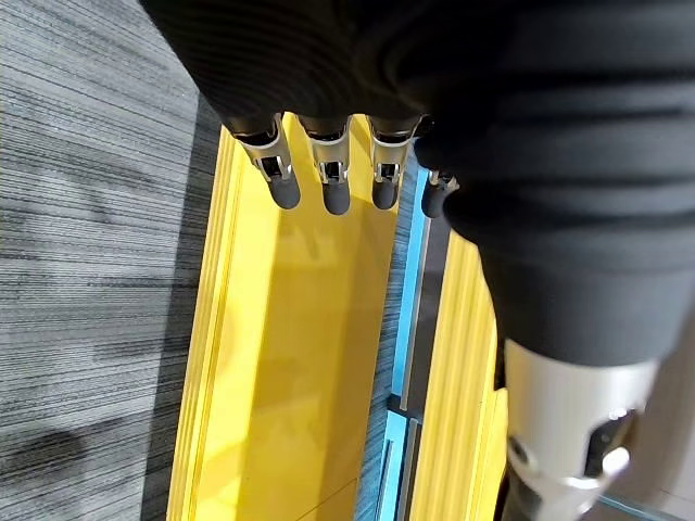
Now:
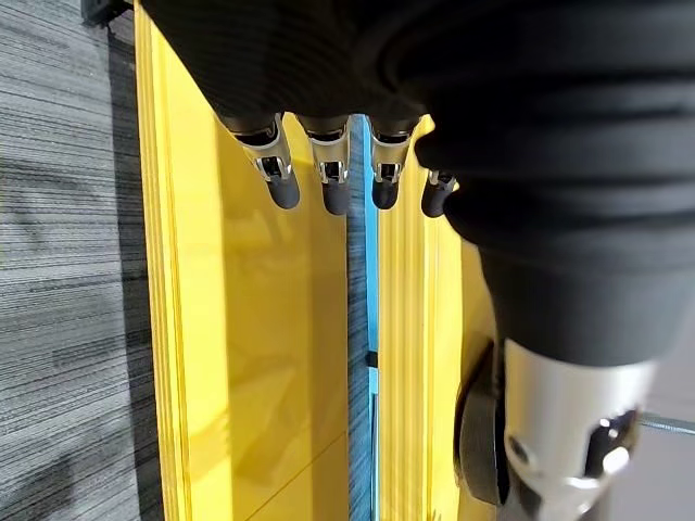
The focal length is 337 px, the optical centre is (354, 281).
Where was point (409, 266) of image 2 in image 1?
[474, 332]
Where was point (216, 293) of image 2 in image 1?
[258, 315]
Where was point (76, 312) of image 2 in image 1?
[124, 310]
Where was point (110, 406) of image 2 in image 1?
[134, 408]
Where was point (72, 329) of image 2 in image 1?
[116, 327]
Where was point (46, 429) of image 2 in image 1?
[71, 421]
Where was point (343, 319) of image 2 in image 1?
[373, 358]
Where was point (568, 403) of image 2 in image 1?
on the gripper
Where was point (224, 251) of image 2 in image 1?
[272, 274]
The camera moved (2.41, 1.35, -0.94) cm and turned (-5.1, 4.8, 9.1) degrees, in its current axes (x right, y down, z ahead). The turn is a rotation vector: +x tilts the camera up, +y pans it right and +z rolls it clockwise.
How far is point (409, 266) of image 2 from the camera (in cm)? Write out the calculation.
Match in image 1: (474, 332)
Lens distortion: small
Without the rotation = (474, 332) rotated by (5.1, -4.8, -9.1) degrees = (446, 284)
Shift in x = 446 - 409 = 37 px
Pixels from centre = 446 - 354 = 92 px
Depth = (focal length · move right - pixels from centre · move ahead) / shift = (337 · 2.41 - 92 · (-0.94)) / 37 = (812.17 - (-86.48)) / 37 = 898.65 / 37 = 24.3 cm
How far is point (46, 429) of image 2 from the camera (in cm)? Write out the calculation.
Match in image 1: (71, 421)
Lens distortion: small
Without the rotation = (71, 421) rotated by (5.1, -4.8, -9.1) degrees = (57, 442)
Shift in y = 442 - 429 = 13 px
Pixels from centre = 442 - 281 = 161 px
Depth = (focal length · move down - pixels from centre · move ahead) / shift = (337 · 1.35 - 161 · (-0.94)) / 13 = (454.95 - (-151.34)) / 13 = 606.29 / 13 = 46.6 cm
